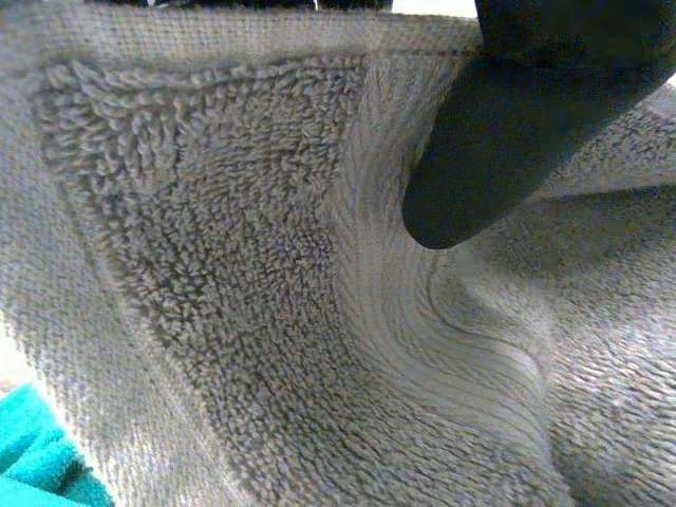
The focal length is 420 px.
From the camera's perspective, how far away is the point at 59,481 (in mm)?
218

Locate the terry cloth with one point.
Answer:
(211, 264)

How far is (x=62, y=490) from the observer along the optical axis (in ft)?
0.72
